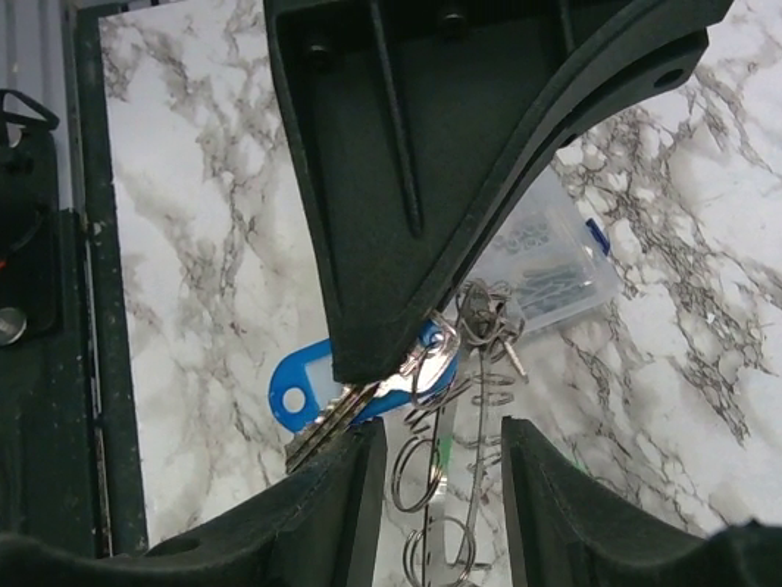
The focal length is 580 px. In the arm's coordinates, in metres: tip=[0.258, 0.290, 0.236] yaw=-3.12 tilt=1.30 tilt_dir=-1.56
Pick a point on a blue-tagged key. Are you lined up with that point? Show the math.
Blue-tagged key: at (303, 389)
Where the gripper would land, going straight down: (455, 540)
Gap right in the picture ≈ -0.034 m
Gap up in the picture ≈ 0.007 m
Picture right, in the arm's axes = (cos(yaw), sin(yaw)) = (cos(-3.12), sin(-3.12)) = (-1.000, -0.022)
Picture up, in the arm's axes = (-sin(yaw), cos(yaw)) = (0.022, -1.000)
Move = gap right × picture right + gap up × picture up = -0.034 × (-1.000, -0.022) + 0.007 × (0.022, -1.000) = (0.034, -0.006) m
Goal = tip + move = (0.258, 0.290) + (0.034, -0.006) = (0.292, 0.284) m
Distance to move = √(0.034² + (-0.006)²) = 0.035 m
Lined up (within 0.02 m)? 0.035 ≥ 0.02, so no
